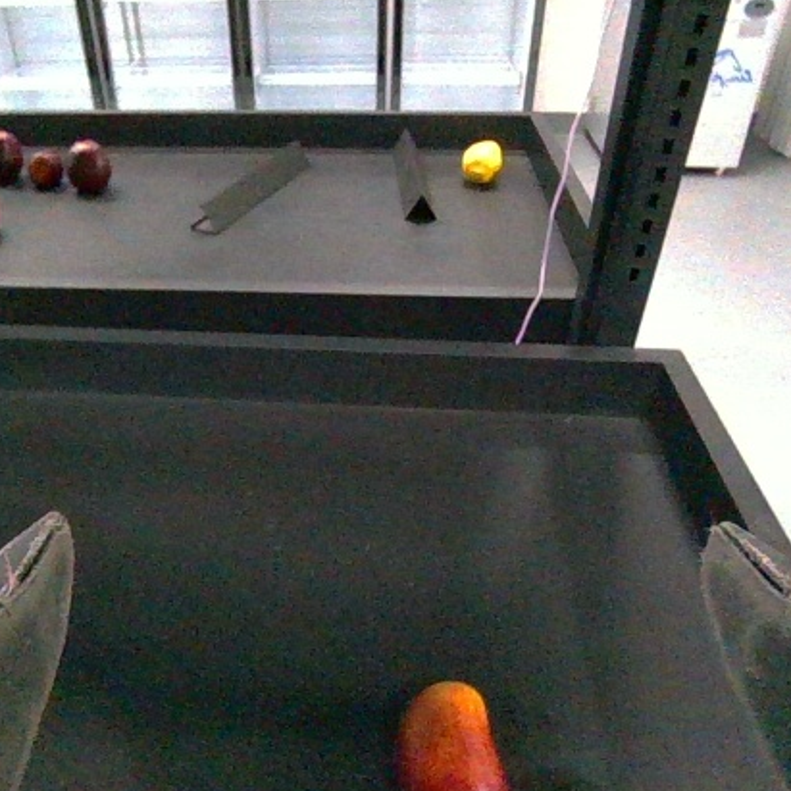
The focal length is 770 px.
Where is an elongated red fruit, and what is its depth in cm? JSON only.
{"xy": [449, 768], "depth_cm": 44.4}
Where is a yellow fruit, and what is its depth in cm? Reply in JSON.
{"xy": [484, 158], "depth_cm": 129.5}
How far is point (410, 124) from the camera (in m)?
1.461
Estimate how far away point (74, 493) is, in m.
0.698
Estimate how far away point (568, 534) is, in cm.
65.6
